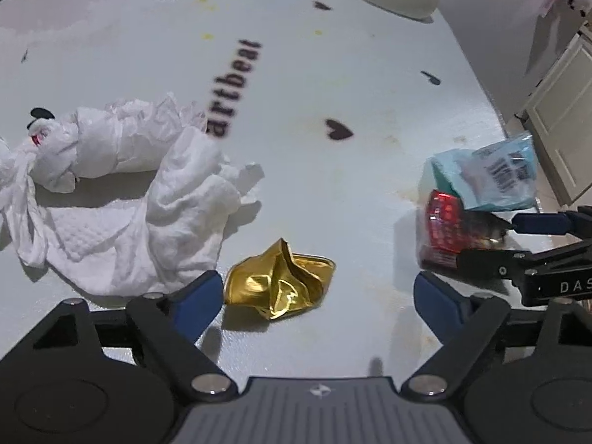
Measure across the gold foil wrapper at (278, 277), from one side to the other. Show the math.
True span ≈ 4.1 cm
Edges: (264, 317), (289, 248)
Apparent span = √((289 − 264)² + (317 − 248)²) = 73 px
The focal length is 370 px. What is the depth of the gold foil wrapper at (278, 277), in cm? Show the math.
Depth = focal length × true span / apparent span = 370 × 4.1 / 73 = 20.8 cm
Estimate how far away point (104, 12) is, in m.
0.327
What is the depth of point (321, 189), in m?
0.273
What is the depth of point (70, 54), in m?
0.269
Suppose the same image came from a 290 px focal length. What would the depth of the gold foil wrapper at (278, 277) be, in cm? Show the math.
Depth = focal length × true span / apparent span = 290 × 4.1 / 73 = 16.3 cm
